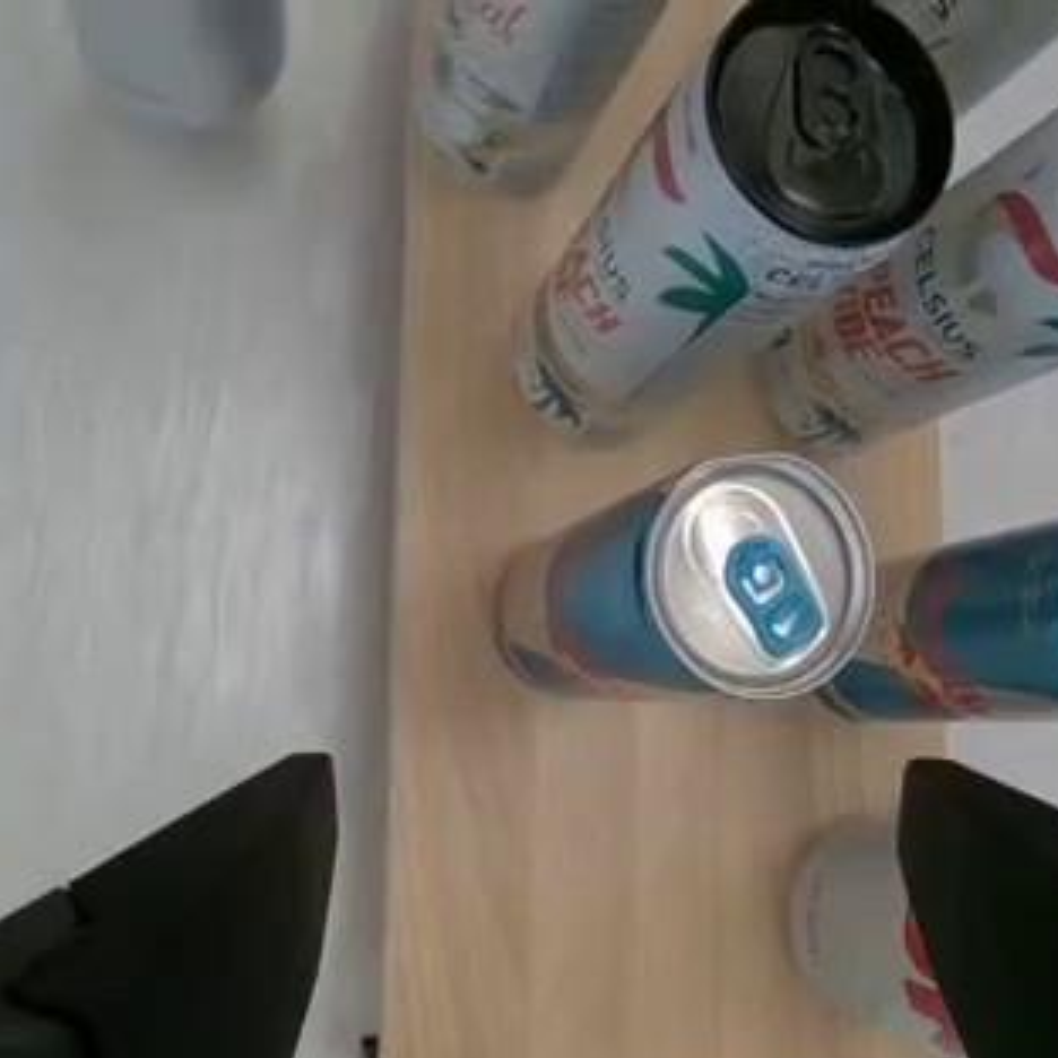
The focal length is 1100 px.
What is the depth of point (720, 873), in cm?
36.3
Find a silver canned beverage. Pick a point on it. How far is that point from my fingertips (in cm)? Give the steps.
Where the fingertips would meet: pixel (629, 804), depth ≈ 10.9 cm
Silver canned beverage: pixel (693, 595), depth ≈ 22.5 cm
Forward = object depth - fingertip depth = 22.5 - 10.9 = 11.6 cm
Right of the fingertips ≈ 2.4 cm
Down from the fingertips ≈ -2.3 cm
Distance = √(forward² + right² + down²) = √(11.6² + 2.4² + (-2.3)²) = 12.1 cm
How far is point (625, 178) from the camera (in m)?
0.25
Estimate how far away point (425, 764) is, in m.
0.34
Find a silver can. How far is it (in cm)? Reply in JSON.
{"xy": [534, 55], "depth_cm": 31.3}
